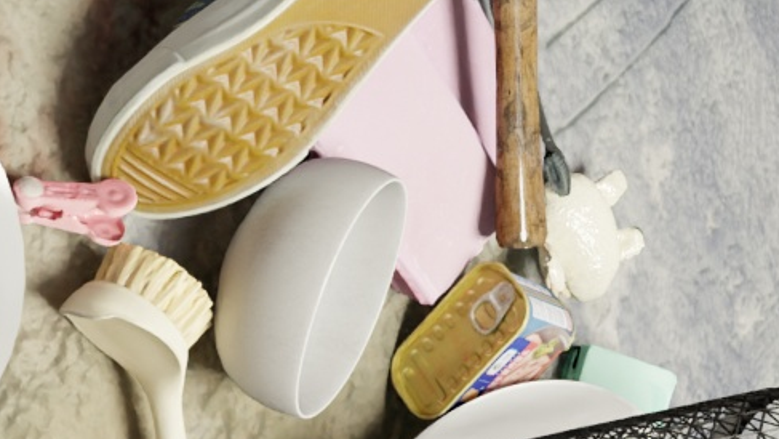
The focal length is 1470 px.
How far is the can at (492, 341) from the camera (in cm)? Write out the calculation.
Edges: (542, 284), (420, 419)
Real size ≈ 10.7 cm
Apparent size = sqrt((542 - 420)^2 + (419 - 284)^2) = 182 px
Depth = focal length * real size / apparent size = 1470 * 10.7 / 182 = 86.4 cm
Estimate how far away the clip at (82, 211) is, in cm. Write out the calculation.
Edges: (13, 196), (137, 200)
Real size ≈ 5.6 cm
Apparent size = sqrt((137 - 13)^2 + (200 - 196)^2) = 124 px
Depth = focal length * real size / apparent size = 1470 * 5.6 / 124 = 66.4 cm
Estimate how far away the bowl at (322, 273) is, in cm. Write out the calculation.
Edges: (350, 160), (266, 408)
Real size ≈ 13.3 cm
Apparent size = sqrt((350 - 266)^2 + (408 - 160)^2) = 262 px
Depth = focal length * real size / apparent size = 1470 * 13.3 / 262 = 74.6 cm
